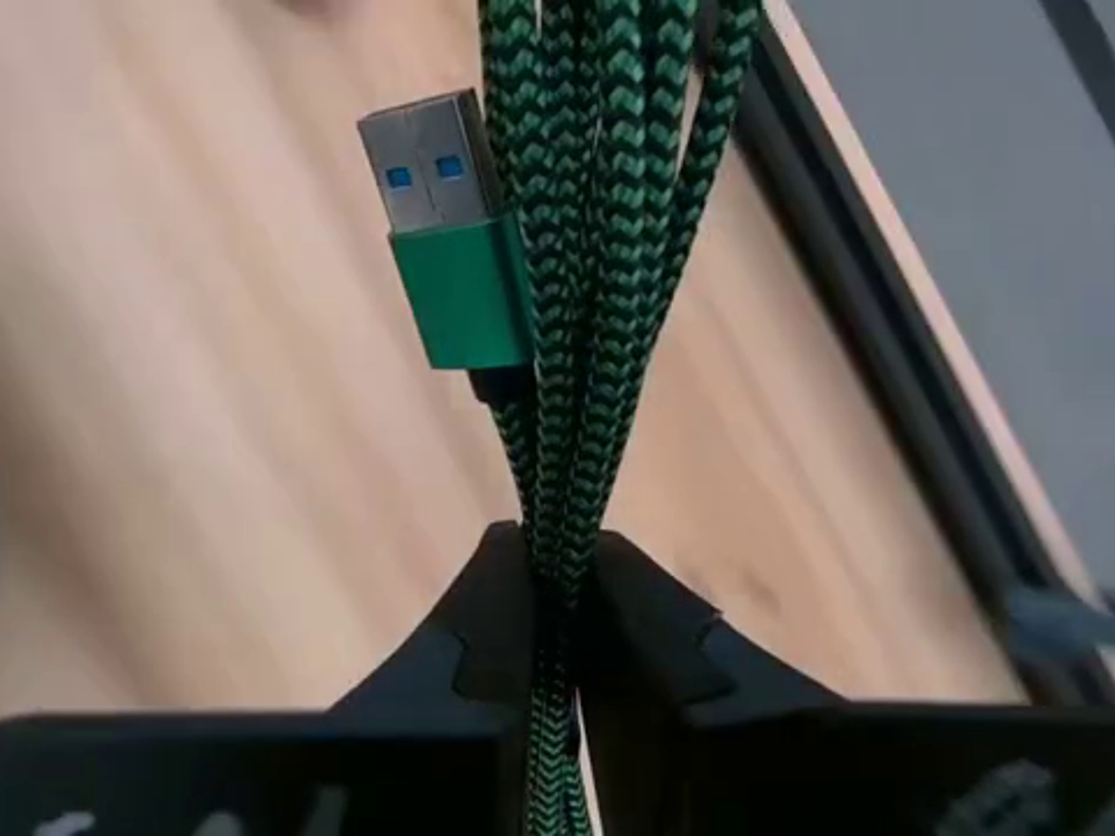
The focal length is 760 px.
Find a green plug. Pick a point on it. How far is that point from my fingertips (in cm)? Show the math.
Where the fingertips would meet: at (555, 551), depth ≈ 10.9 cm
Green plug: at (442, 233), depth ≈ 8.0 cm
Ahead = object depth - fingertip depth = 8.0 - 10.9 = -2.9 cm
Right of the fingertips ≈ -1.5 cm
Down from the fingertips ≈ -3.9 cm
Straight-line distance = √(ahead² + right² + down²) = √((-2.9)² + (-1.5)² + (-3.9)²) = 5.1 cm
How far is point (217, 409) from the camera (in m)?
0.245
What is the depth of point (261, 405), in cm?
24.6
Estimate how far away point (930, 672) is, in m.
0.260
